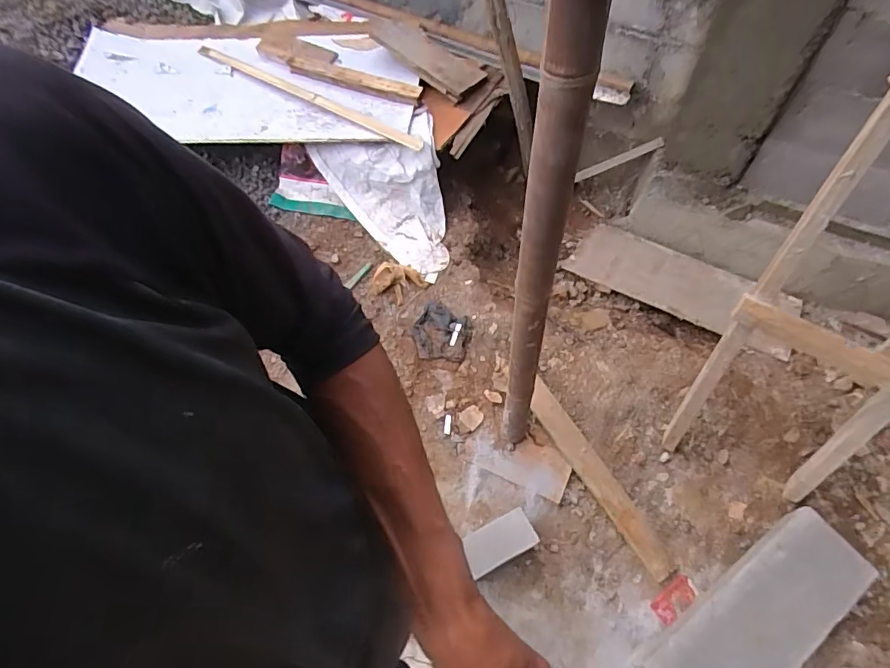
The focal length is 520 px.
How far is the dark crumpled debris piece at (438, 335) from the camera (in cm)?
166.5
